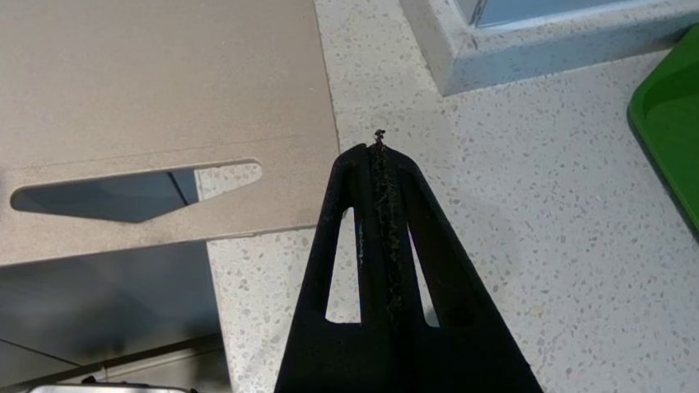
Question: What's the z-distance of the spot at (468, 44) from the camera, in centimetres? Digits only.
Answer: 32.0

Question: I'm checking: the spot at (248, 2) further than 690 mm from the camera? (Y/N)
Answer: N

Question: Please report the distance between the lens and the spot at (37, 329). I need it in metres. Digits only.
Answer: 0.722

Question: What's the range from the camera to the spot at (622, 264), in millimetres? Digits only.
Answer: 313

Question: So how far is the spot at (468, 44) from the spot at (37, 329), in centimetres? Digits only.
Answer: 70.7

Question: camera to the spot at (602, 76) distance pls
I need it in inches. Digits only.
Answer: 14.5

